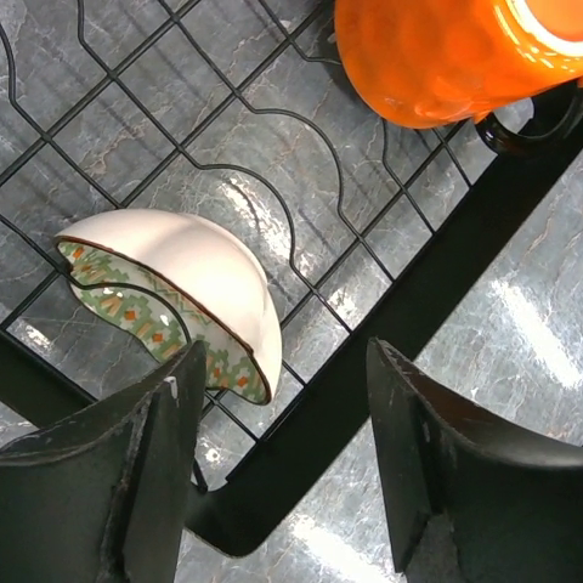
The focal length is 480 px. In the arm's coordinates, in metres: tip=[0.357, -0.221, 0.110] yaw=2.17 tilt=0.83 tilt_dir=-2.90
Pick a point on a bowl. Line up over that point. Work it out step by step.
Bowl: pixel (164, 272)
Going straight down, the gripper lands at: (270, 342)
Error right in the picture ≈ -0.035 m
Error up in the picture ≈ 0.025 m
Picture right, in the arm's axes = (cos(yaw), sin(yaw)) = (cos(2.17), sin(2.17)) = (-0.564, 0.826)
Picture up, in the arm's axes = (-sin(yaw), cos(yaw)) = (-0.826, -0.564)
Move = error right × picture right + error up × picture up = -0.035 × (-0.564, 0.826) + 0.025 × (-0.826, -0.564) = (-0.001, -0.043) m
Target = tip + move = (0.357, -0.221) + (-0.001, -0.043) = (0.356, -0.264) m
Distance to move = √((-0.001)² + (-0.043)²) = 0.043 m
Lined up before moving (within 0.02 m)? 0.043 ≥ 0.02, so no
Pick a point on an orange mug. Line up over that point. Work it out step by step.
Orange mug: pixel (431, 63)
Going straight down, the gripper lands at: (270, 342)
Error right in the picture ≈ 0.067 m
Error up in the picture ≈ 0.100 m
Picture right, in the arm's axes = (cos(yaw), sin(yaw)) = (cos(2.17), sin(2.17)) = (-0.564, 0.826)
Picture up, in the arm's axes = (-sin(yaw), cos(yaw)) = (-0.826, -0.564)
Move = error right × picture right + error up × picture up = 0.067 × (-0.564, 0.826) + 0.100 × (-0.826, -0.564) = (-0.120, -0.001) m
Target = tip + move = (0.357, -0.221) + (-0.120, -0.001) = (0.237, -0.222) m
Distance to move = √((-0.120)² + (-0.001)²) = 0.120 m
Lined up before moving (within 0.02 m)? 0.120 ≥ 0.02, so no
